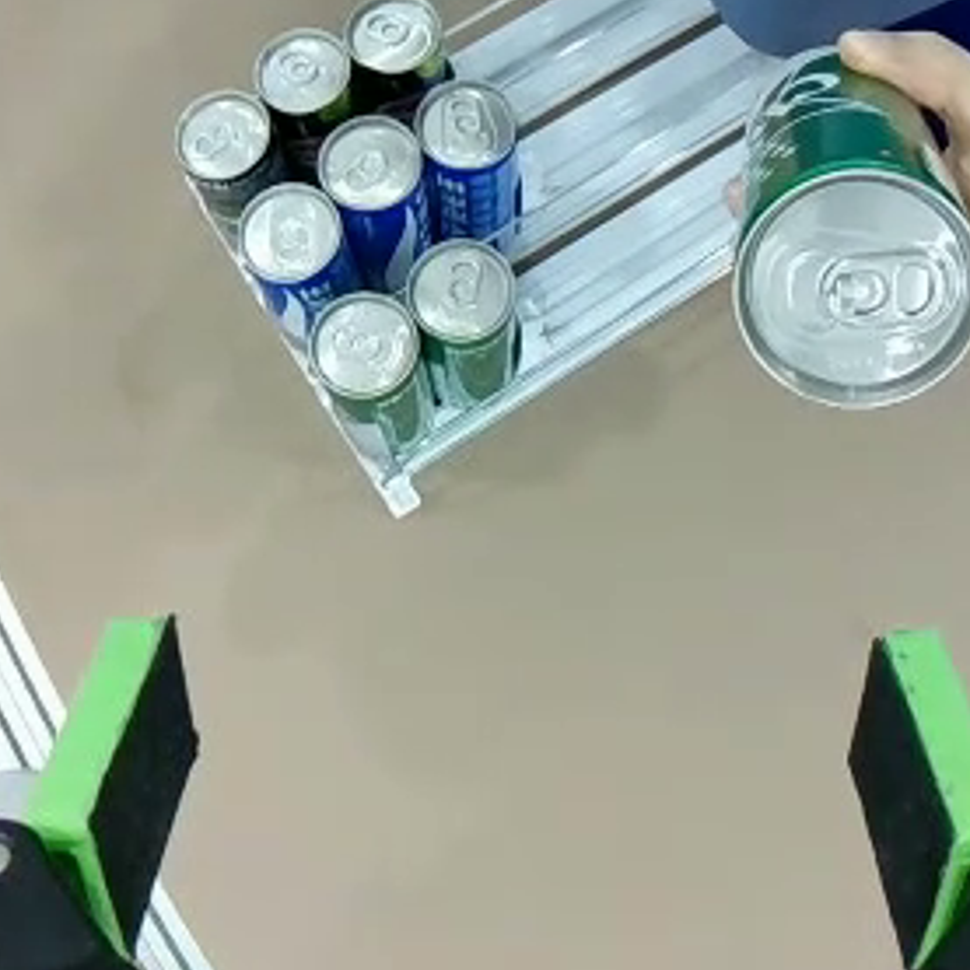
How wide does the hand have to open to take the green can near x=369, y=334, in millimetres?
46 millimetres
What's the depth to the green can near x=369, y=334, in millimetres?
590 millimetres
